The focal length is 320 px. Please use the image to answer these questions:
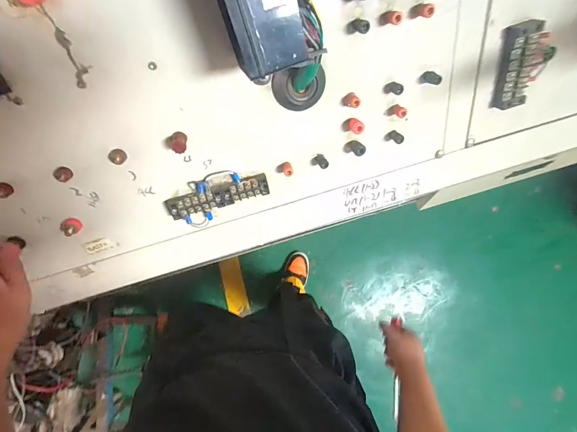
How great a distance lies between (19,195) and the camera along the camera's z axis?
339 millimetres

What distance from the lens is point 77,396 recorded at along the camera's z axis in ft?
3.29

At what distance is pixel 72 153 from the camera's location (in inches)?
12.94

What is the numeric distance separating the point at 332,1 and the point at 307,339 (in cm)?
44.6

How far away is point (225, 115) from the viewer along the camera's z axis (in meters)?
0.34

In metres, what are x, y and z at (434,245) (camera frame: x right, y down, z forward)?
(0.629, 0.127, 1.382)

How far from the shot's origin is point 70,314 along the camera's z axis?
1.07 meters

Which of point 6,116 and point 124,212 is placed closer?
point 6,116

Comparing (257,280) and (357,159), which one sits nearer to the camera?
(357,159)

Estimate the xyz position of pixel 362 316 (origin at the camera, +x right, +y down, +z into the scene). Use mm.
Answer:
(319, 436, 1392)

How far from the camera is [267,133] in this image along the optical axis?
365 millimetres

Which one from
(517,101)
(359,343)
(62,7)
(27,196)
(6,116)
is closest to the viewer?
(62,7)

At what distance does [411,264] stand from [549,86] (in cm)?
108.3

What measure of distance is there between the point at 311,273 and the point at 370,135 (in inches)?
42.02

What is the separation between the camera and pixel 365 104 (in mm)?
371

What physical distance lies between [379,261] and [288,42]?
1.27 metres

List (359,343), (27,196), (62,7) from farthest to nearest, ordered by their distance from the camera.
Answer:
(359,343), (27,196), (62,7)

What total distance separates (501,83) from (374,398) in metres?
1.26

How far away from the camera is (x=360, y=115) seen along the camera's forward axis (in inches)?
14.74

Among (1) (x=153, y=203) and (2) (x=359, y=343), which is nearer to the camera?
(1) (x=153, y=203)

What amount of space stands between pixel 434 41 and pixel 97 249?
0.46 m

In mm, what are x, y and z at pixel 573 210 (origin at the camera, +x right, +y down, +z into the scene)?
(1387, -26, 1562)

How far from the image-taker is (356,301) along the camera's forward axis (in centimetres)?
139.7
